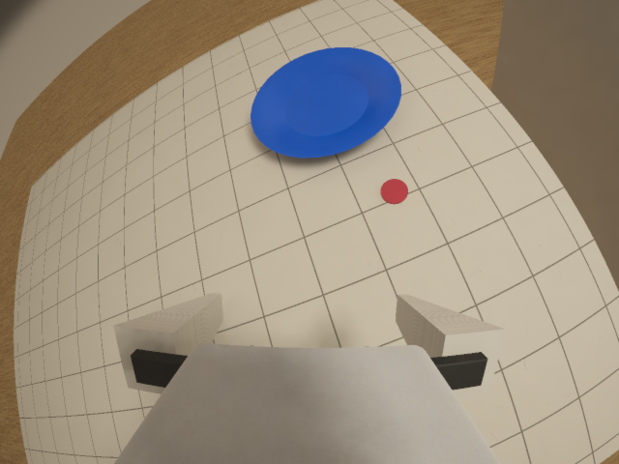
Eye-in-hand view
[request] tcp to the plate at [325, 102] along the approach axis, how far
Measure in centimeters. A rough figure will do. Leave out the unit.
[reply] 21
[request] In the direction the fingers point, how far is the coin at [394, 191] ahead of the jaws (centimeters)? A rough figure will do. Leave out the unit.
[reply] 13
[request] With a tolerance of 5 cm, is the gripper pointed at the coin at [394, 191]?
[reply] no
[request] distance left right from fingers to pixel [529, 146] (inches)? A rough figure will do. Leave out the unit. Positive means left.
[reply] -8
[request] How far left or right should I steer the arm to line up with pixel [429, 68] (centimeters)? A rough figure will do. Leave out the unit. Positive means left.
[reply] -14
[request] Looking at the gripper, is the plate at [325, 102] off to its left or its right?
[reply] right
